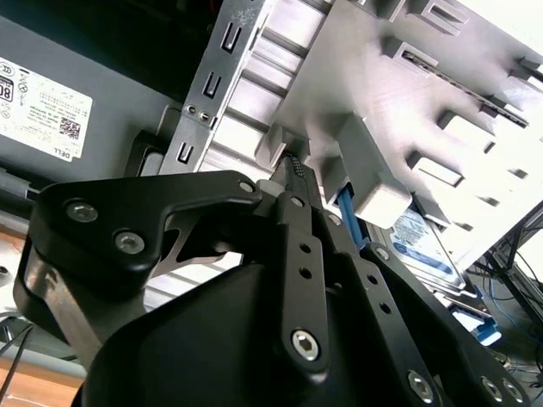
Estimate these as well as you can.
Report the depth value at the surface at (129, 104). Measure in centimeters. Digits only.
17.0

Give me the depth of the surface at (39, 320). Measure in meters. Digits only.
0.083

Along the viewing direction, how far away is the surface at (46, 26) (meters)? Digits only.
0.164

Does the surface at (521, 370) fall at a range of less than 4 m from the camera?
yes

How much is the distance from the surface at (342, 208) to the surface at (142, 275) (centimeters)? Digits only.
25.9

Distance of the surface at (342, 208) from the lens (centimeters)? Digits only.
31.3

